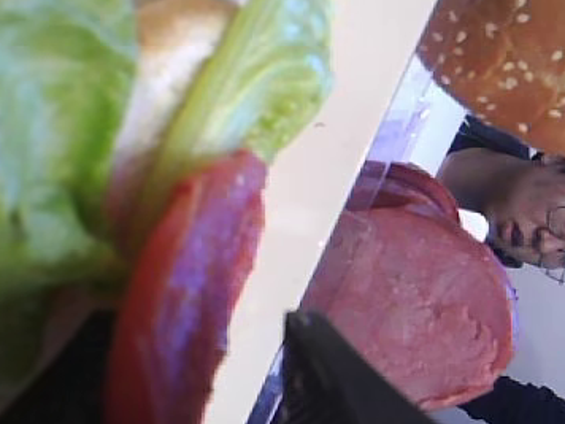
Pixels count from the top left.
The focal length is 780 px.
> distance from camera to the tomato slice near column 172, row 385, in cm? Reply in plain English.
Its depth is about 9.9 centimeters.
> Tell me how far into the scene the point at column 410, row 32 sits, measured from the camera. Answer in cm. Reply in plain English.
Close to 19.5 centimeters.
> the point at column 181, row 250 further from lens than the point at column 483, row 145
no
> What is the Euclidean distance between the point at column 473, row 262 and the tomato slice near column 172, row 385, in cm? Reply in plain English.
~15.1 centimeters
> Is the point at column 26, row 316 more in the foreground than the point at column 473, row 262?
yes
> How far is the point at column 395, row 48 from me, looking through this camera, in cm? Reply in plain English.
Somewhere near 19.7 centimeters.
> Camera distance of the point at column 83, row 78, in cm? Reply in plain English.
About 8.3 centimeters.
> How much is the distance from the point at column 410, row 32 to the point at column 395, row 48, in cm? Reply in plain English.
Straight line: 0.5 centimeters.
